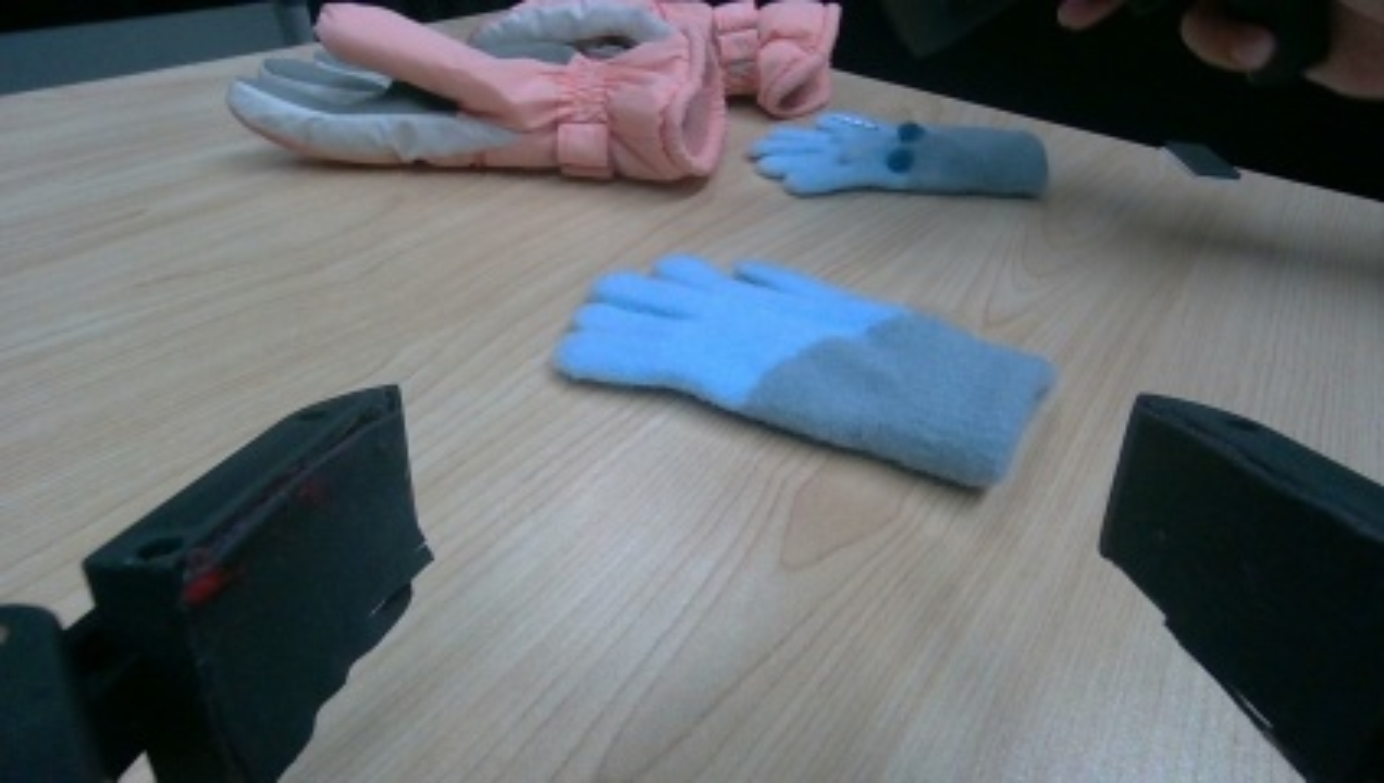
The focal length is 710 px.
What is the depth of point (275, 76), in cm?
30.1
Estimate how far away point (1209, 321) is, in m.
0.25
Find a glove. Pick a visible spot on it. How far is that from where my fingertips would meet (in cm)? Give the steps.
Where the fingertips would meet: pixel (752, 439), depth ≈ 11.4 cm
Glove: pixel (833, 367), depth ≈ 19.5 cm
Ahead = object depth − fingertip depth = 19.5 − 11.4 = 8.1 cm
Right of the fingertips ≈ 2.9 cm
Down from the fingertips ≈ -1.4 cm
Distance = √(ahead² + right² + down²) = √(8.1² + 2.9² + (-1.4)²) = 8.7 cm
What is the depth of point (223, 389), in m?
0.19
